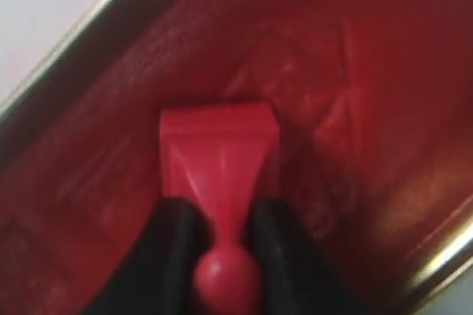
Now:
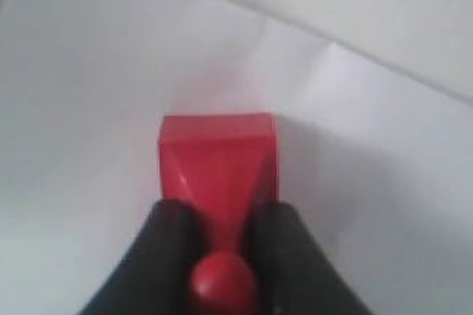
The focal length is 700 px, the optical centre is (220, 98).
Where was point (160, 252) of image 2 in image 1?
on the gripper
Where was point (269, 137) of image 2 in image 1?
moved
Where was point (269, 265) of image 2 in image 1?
on the gripper
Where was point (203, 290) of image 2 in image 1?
moved
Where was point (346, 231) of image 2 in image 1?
out of view
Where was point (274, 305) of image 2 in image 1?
on the gripper
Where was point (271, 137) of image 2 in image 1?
moved
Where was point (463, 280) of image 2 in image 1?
out of view
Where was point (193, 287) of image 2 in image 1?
on the gripper
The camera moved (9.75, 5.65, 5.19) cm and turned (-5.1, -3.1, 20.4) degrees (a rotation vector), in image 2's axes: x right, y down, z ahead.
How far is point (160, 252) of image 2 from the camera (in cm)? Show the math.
Same point in image 1: it moves with the camera, so can't triangulate
Estimated depth ≈ 9.8 cm
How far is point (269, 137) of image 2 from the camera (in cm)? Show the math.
Same point in image 1: it moved, so can't triangulate
Estimated depth ≈ 11.2 cm
